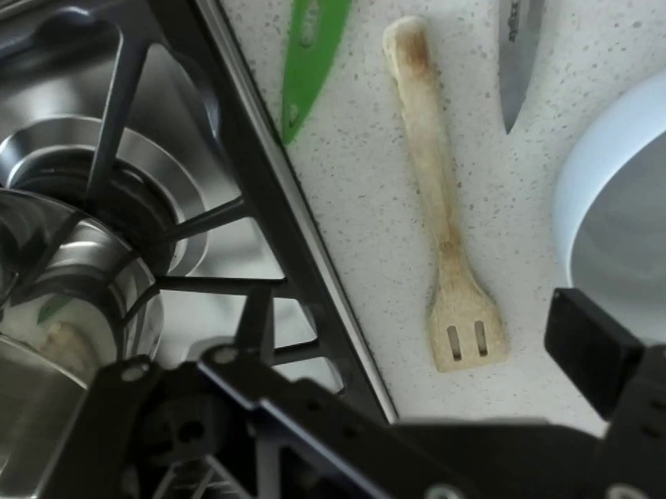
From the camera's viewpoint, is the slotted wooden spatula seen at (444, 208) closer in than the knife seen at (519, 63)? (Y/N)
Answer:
N
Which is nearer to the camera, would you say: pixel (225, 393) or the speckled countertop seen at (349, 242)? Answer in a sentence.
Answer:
Pixel (225, 393) is closer.
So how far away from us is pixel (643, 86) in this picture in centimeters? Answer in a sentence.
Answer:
I'd say 27.9 centimeters.
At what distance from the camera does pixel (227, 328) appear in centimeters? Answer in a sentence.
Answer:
It's roughly 42.1 centimeters from the lens.
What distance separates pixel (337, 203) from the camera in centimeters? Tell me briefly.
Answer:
33.5 centimeters or so.
